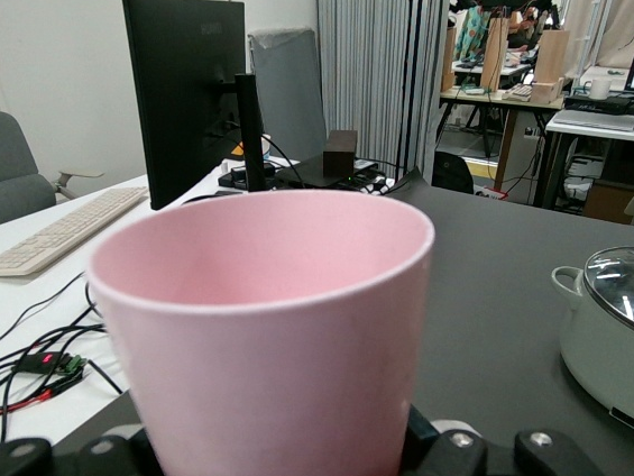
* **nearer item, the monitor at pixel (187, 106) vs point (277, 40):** The monitor at pixel (187, 106)
